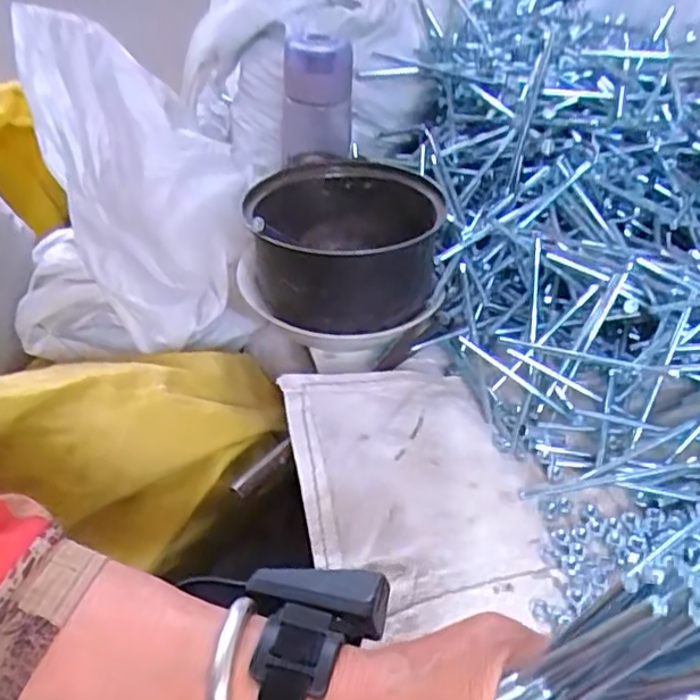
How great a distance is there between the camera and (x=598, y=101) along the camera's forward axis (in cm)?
53.6

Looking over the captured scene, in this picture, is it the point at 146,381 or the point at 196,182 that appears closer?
the point at 146,381

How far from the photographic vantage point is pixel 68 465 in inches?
19.07

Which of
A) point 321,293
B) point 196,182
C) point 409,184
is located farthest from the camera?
point 196,182

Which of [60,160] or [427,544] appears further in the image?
[60,160]

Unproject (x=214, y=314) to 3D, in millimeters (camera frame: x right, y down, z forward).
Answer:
(-127, -33, 618)

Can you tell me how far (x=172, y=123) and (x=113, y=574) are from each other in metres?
0.41

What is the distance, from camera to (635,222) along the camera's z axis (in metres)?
0.60

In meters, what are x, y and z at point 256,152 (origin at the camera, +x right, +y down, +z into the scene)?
(-0.097, -0.205, 0.689)

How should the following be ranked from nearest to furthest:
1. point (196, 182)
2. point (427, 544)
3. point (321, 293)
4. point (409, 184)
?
point (427, 544) < point (321, 293) < point (409, 184) < point (196, 182)

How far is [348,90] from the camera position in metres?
0.57

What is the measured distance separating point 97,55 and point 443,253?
33.9 cm

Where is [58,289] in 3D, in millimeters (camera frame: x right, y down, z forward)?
(-255, -53, 581)

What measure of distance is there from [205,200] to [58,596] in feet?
1.35

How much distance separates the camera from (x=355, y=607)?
0.33 m

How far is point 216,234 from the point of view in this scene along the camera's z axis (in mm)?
624

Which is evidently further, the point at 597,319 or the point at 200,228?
the point at 200,228

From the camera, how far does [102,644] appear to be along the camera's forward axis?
289 millimetres

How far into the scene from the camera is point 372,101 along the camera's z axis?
2.033 feet

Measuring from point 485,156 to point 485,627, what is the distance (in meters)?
0.44

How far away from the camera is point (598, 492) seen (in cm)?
49.8

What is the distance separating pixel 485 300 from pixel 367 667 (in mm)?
378

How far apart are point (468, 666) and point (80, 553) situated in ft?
0.63
